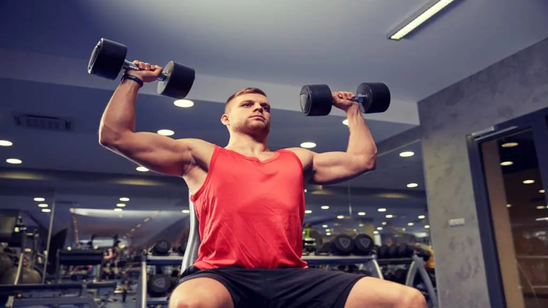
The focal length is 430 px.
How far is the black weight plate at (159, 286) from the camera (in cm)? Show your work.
Opposite edges: (147, 285), (172, 285)
True size ~ 20.9 cm
Size in pixels = 172 - 147 = 25 px
Depth = focal length * true size / size in pixels = 430 * 20.9 / 25 = 359.5 cm
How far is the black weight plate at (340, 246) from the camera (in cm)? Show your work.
Opposite edges: (330, 244), (354, 244)
True size ~ 21.3 cm
Size in pixels = 354 - 330 = 24 px
Depth = focal length * true size / size in pixels = 430 * 21.3 / 24 = 381.6 cm
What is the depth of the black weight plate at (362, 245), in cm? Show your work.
Opposite edges: (353, 244), (374, 244)
True size ~ 19.4 cm
Size in pixels = 374 - 353 = 21 px
Depth = focal length * true size / size in pixels = 430 * 19.4 / 21 = 397.2 cm
